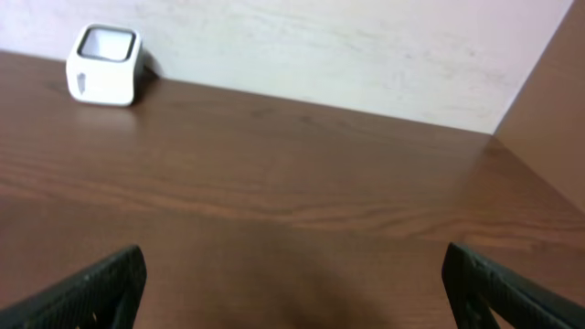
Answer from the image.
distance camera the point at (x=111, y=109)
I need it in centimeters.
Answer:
44.9 centimeters
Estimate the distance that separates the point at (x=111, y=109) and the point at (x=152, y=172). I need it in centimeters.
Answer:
17.1 centimeters
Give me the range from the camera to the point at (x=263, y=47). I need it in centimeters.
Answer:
54.9 centimeters
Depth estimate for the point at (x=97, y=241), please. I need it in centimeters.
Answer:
26.6 centimeters
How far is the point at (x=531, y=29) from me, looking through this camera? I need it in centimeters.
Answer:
55.0 centimeters
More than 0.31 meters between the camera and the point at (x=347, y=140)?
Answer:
yes
